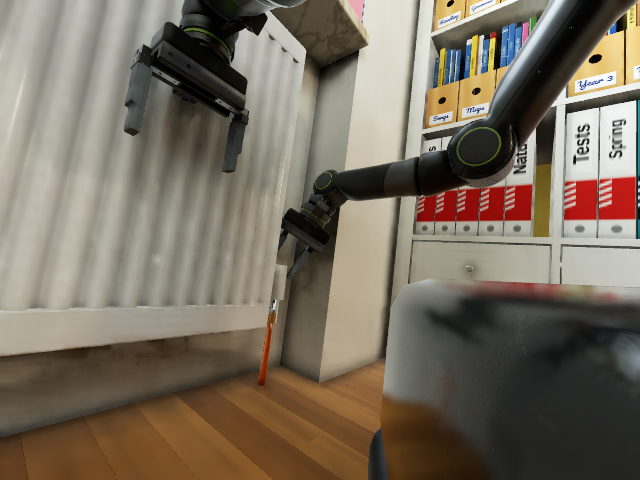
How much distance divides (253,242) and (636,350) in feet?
1.670

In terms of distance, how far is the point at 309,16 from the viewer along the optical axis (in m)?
0.633

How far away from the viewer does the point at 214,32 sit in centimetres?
33.7

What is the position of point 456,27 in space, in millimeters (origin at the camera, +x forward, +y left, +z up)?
(890, -444, 691)

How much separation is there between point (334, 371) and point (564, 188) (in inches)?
28.21

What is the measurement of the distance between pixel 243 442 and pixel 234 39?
1.836ft

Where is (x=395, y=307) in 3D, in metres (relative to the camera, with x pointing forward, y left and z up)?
(0.145, -0.040, -0.036)

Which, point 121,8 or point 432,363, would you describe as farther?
point 121,8

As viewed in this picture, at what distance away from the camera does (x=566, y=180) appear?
0.661m

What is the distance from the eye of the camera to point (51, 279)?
30.1 centimetres

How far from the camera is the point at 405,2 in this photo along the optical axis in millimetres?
929

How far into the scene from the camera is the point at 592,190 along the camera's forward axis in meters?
0.629

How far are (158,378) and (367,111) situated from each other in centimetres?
77.7

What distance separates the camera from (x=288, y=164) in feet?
1.864

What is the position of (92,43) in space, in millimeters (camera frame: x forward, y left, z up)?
(321, 267, 230)

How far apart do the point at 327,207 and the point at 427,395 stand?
18.48 inches

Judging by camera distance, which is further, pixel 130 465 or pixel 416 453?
pixel 130 465

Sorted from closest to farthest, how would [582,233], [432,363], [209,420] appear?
[432,363]
[209,420]
[582,233]

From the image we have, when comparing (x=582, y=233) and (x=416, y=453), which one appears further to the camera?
(x=582, y=233)

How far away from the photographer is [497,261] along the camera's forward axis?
0.714m

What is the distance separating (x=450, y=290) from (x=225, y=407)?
51.6cm

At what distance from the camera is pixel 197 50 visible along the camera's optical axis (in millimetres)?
329

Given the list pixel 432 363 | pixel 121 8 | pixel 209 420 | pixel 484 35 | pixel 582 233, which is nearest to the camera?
pixel 432 363
